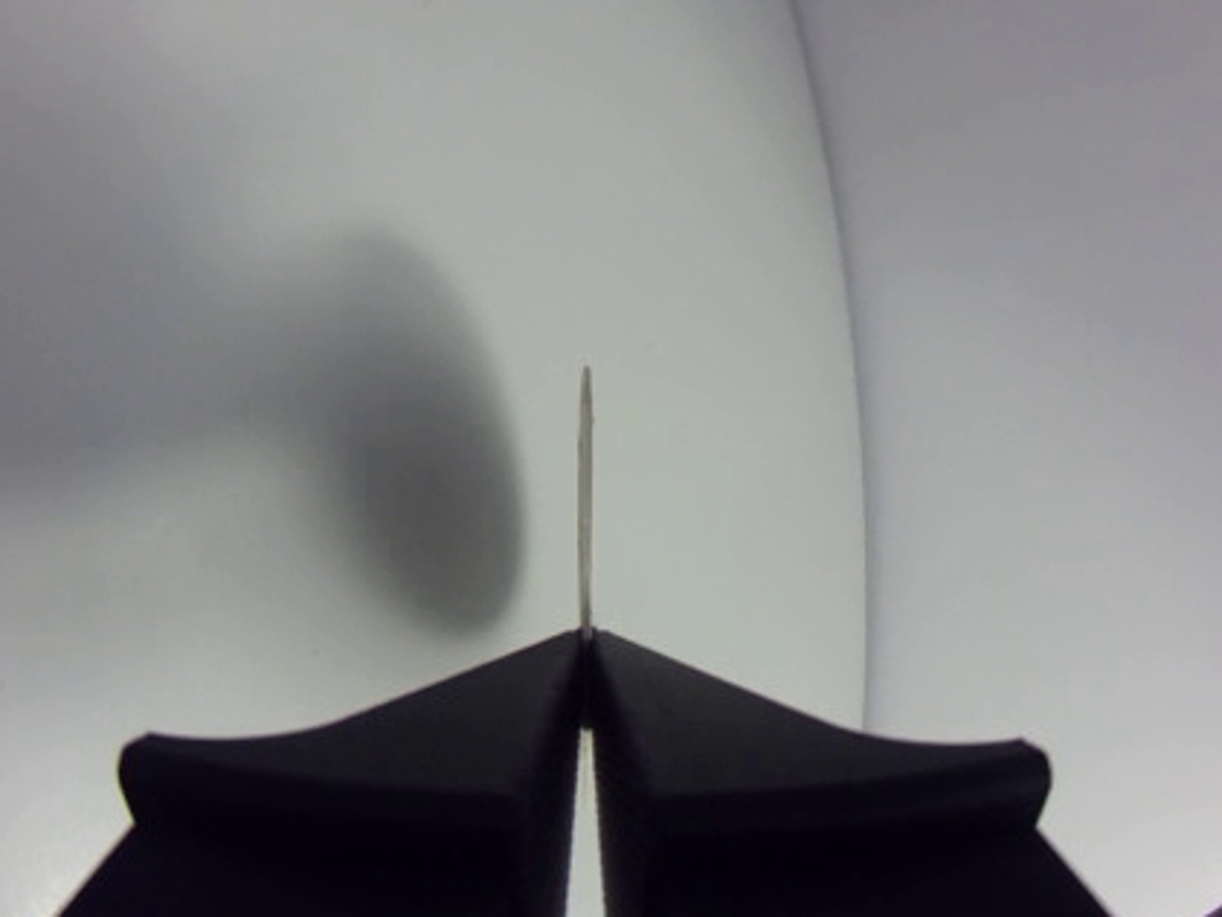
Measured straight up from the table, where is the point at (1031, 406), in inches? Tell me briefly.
The point at (1031, 406) is 7 inches above the table.
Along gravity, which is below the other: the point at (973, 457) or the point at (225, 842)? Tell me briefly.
The one that's lower is the point at (225, 842).
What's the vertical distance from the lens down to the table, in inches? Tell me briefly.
The camera is 6 inches above the table.
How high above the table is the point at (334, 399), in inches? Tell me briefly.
Relative to the table, the height of the point at (334, 399) is 0 inches.
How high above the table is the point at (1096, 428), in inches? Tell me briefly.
Relative to the table, the height of the point at (1096, 428) is 10 inches.
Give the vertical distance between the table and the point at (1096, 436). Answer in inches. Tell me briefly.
The point at (1096, 436) is 10 inches above the table.
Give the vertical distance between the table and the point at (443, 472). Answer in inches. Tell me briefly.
Relative to the table, the height of the point at (443, 472) is 0 inches.
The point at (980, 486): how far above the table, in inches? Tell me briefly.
Relative to the table, the height of the point at (980, 486) is 5 inches.
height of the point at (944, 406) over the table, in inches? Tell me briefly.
Measured up from the table, the point at (944, 406) is at 4 inches.
